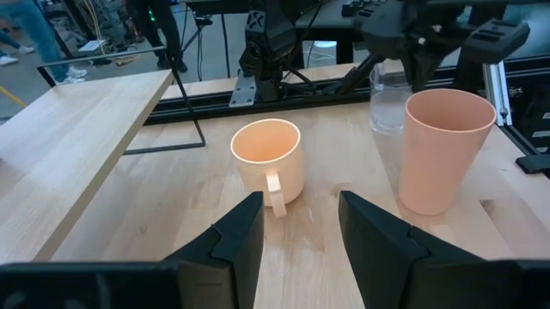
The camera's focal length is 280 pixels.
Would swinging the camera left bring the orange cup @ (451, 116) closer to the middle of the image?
no
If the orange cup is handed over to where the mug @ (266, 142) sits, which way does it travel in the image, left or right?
left
